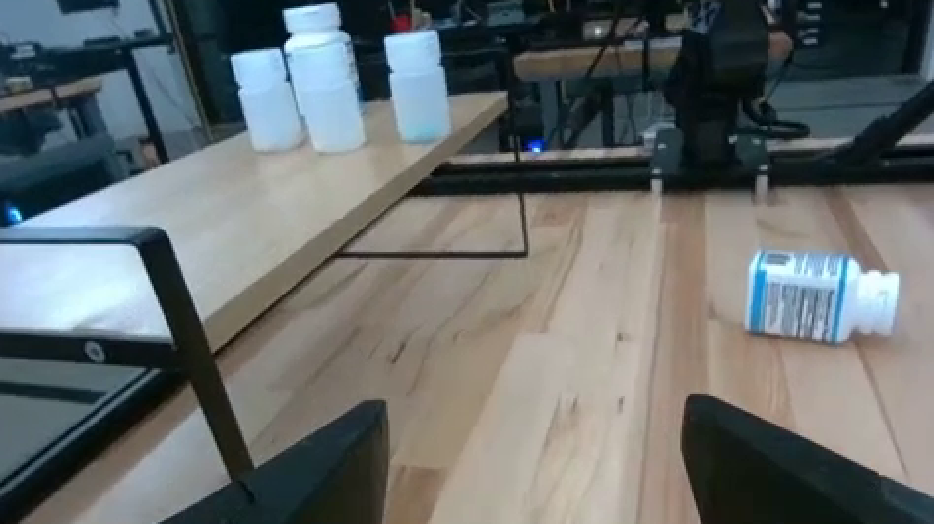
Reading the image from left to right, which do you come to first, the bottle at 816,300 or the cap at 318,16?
the cap
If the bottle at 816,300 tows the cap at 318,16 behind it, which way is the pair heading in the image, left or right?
right
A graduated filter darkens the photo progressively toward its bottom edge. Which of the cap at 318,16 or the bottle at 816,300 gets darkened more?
the bottle
